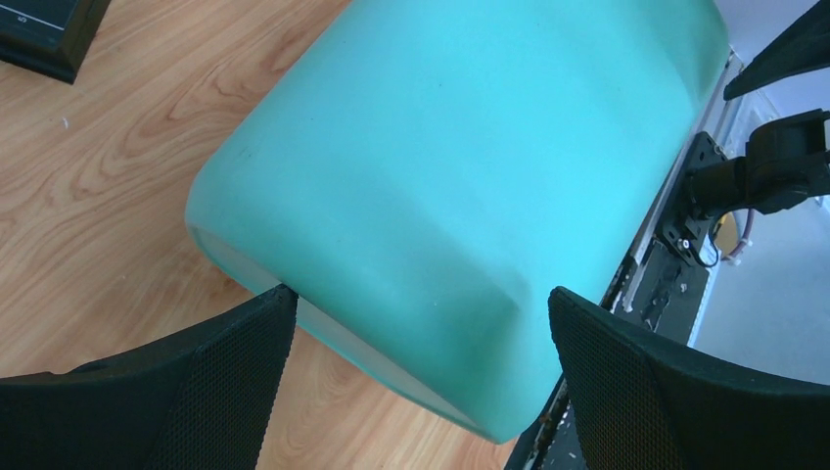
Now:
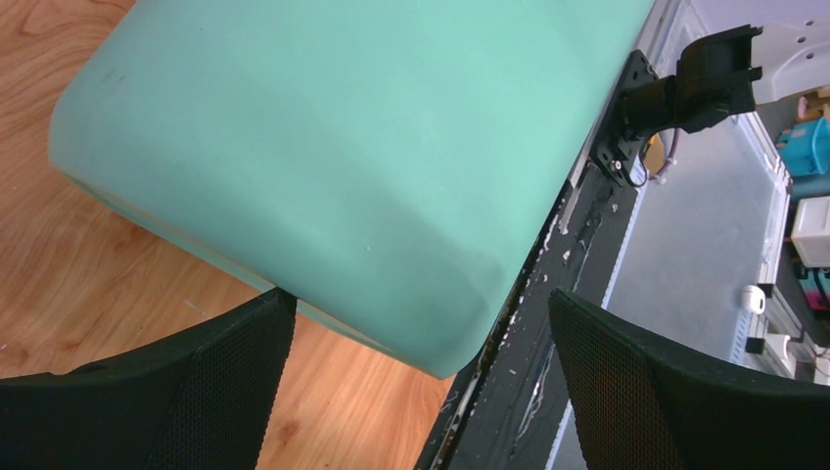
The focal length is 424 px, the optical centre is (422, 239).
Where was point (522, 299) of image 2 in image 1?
hidden
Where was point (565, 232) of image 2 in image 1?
[629, 310]
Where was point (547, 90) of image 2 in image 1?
[610, 172]
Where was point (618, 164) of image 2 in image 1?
[685, 243]
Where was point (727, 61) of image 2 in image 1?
[799, 144]
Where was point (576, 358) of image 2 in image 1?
on the gripper
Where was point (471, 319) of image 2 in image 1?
[533, 385]
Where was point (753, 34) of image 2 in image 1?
[824, 118]
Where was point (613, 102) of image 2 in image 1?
[678, 181]
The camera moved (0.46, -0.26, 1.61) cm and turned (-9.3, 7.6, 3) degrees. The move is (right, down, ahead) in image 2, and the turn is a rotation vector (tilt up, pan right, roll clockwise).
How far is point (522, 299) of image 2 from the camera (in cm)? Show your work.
In image 1: hidden, so can't triangulate
Estimated depth: about 43.1 cm
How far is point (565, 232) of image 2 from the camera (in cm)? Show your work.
In image 1: (629, 310)
Lens distortion: small
Corrected for the turn = (629, 310) rotated by (9.3, -7.6, -3) degrees = (563, 230)
Disparity in x = 563 - 565 = -2 px, too small to triangulate
Estimated depth: about 47.4 cm
